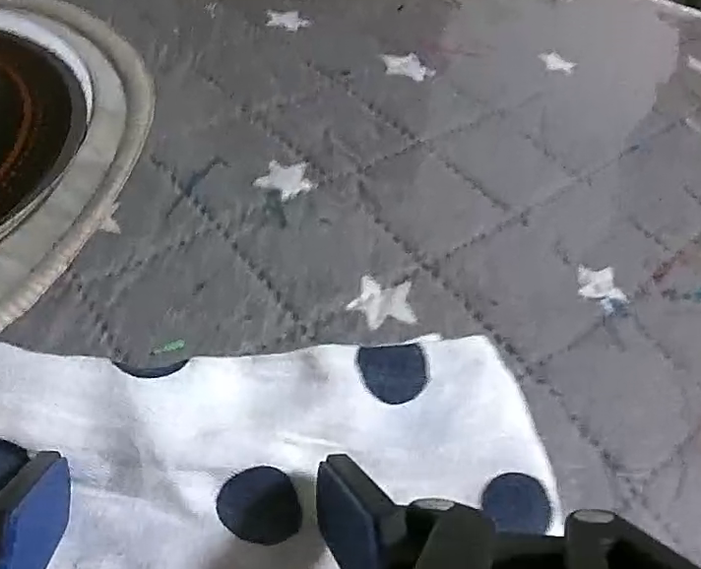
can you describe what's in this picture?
a white cloth with dark navy dots lies on a grey quilted surface with white stars, with part of a round dark object with a pale rim at the left and gripper jaws along the bottom.
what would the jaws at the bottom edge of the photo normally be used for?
they're for gripping and picking things up.
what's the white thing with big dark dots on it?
a piece of polka-dot fabric
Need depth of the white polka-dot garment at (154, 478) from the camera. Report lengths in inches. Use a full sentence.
The estimated depth of the white polka-dot garment at (154, 478) from the camera is 5.6 inches.
